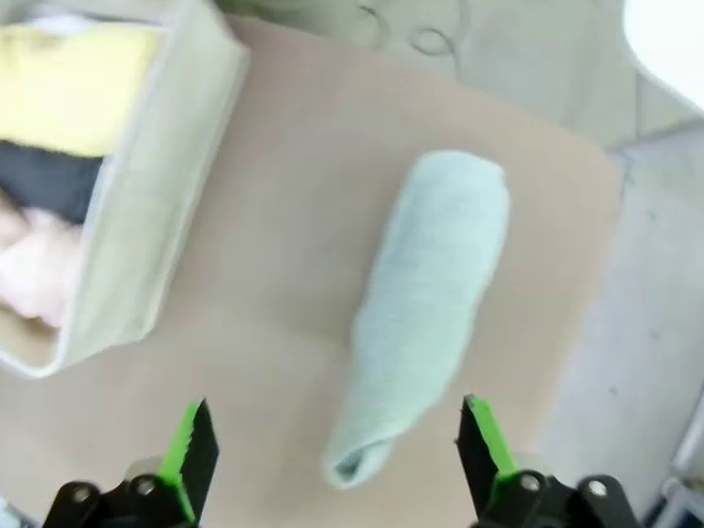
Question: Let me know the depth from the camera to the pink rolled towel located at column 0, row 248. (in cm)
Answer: 27.8

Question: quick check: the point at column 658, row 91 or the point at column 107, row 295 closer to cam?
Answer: point at column 107, row 295

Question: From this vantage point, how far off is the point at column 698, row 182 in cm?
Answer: 131.2

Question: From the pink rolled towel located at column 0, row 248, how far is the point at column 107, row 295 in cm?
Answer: 11.9

